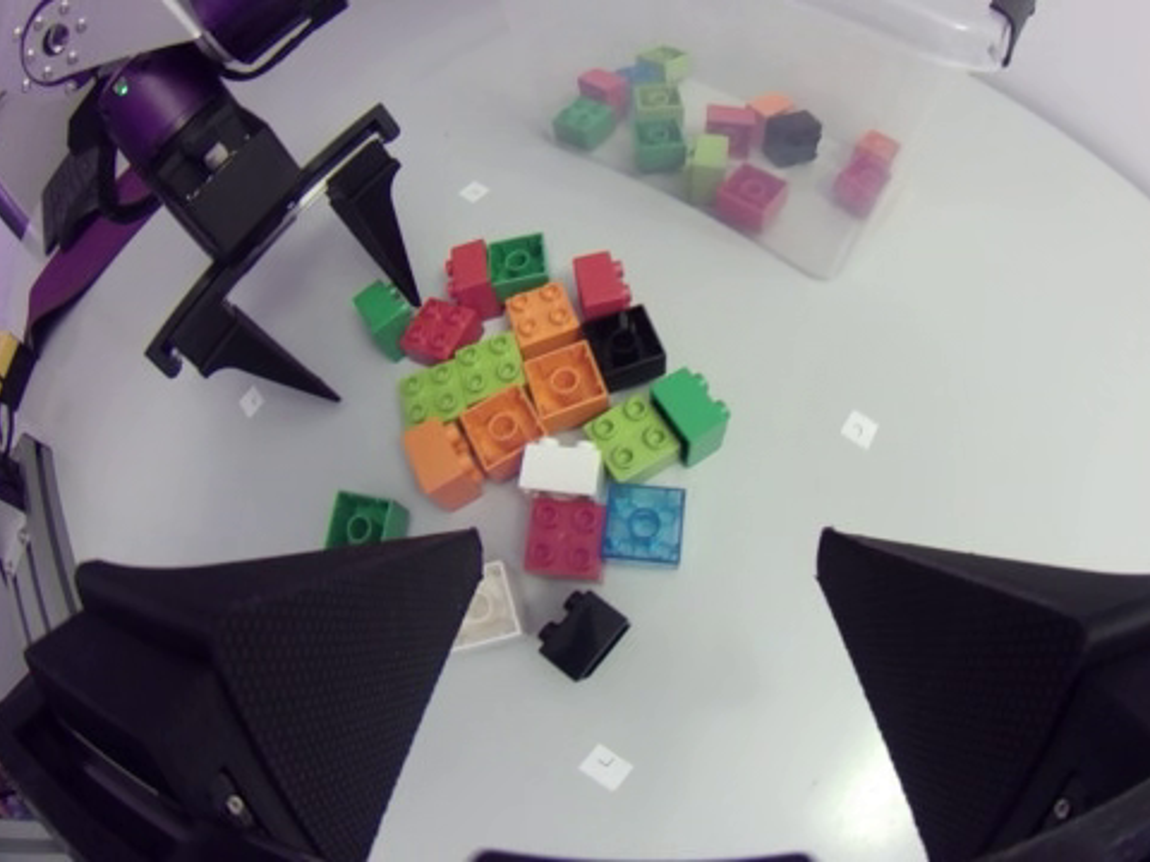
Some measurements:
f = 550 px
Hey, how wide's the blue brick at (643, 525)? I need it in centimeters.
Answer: 3.2 centimeters or so.
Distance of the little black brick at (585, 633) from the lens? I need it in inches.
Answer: Around 7.4 inches.
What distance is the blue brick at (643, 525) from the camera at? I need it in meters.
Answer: It's about 0.218 meters away.
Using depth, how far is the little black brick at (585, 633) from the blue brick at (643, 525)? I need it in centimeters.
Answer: ~5.1 centimeters
